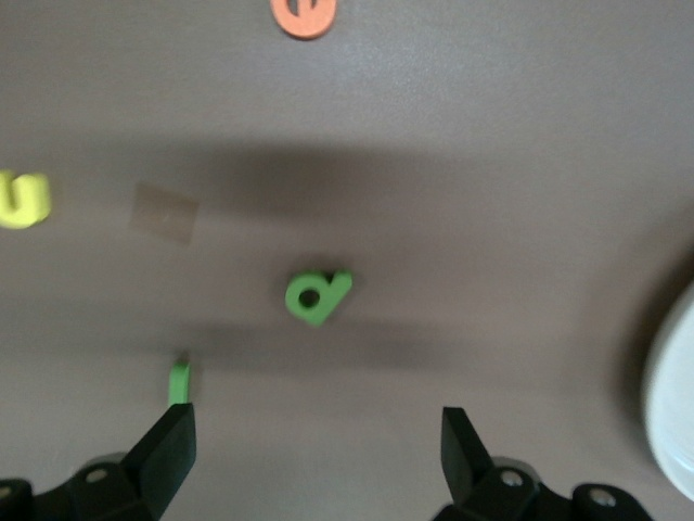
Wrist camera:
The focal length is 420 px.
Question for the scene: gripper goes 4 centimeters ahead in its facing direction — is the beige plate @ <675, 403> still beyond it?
Yes.

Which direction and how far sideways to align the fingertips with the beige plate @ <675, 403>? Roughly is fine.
19 centimeters to the right.

